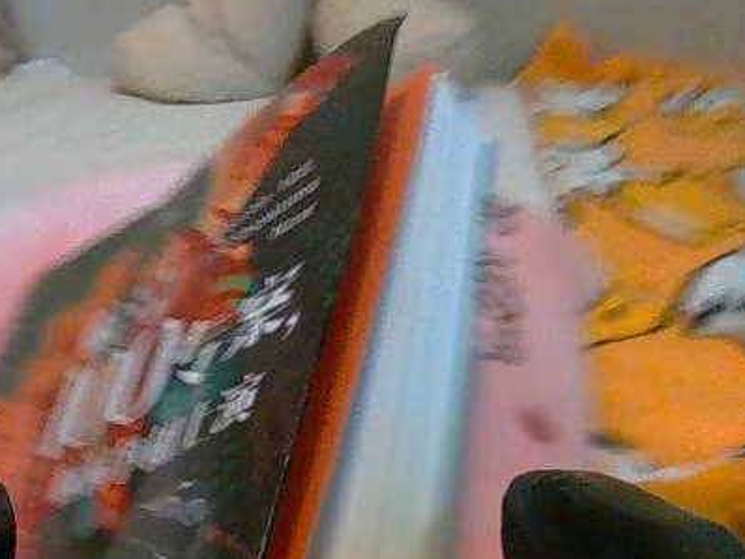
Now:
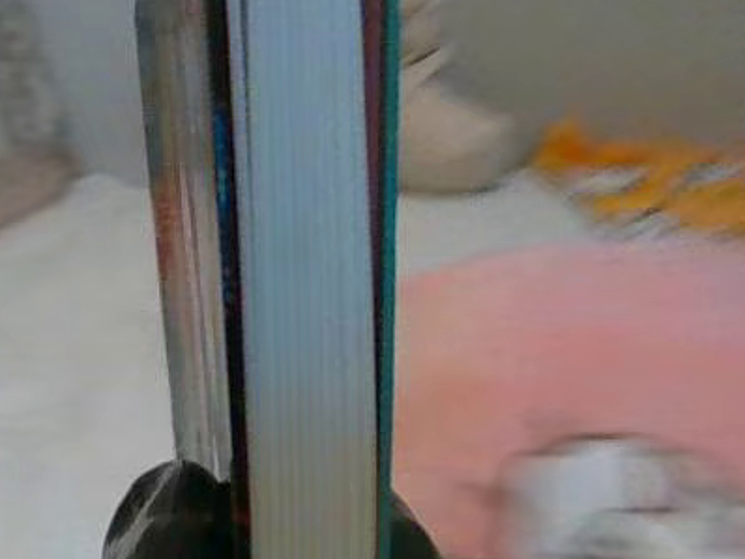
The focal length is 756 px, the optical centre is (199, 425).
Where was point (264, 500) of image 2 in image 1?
moved
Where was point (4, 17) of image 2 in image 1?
out of view
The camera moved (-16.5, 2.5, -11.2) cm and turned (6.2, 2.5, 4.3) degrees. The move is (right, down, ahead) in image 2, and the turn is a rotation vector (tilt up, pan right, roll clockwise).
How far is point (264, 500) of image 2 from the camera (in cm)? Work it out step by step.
Match in image 1: it moved, so can't triangulate
Depth ≈ 6.3 cm
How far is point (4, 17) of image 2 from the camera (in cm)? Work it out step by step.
Match in image 1: out of view, so can't triangulate
Depth ≈ 114.0 cm
